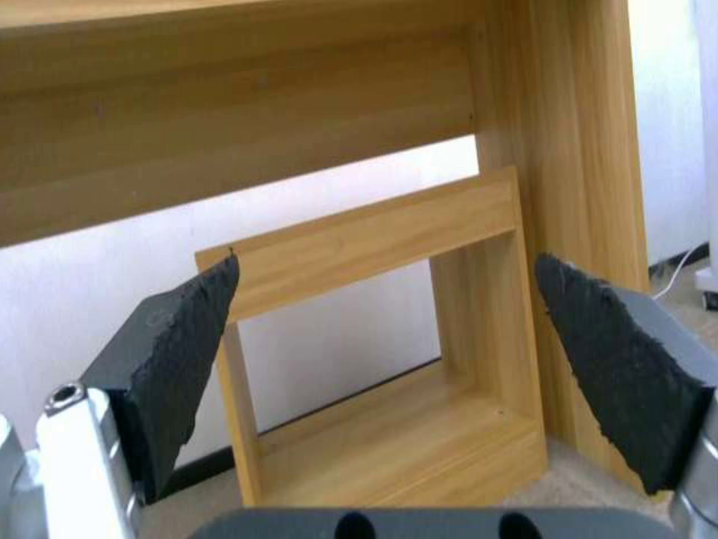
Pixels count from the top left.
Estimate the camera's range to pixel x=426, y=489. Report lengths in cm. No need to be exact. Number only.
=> 64
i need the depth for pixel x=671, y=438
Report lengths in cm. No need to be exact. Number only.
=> 7
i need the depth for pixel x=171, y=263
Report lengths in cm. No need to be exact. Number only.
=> 95
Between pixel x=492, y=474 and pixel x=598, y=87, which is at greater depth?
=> pixel x=492, y=474
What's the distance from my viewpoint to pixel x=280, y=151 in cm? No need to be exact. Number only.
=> 74
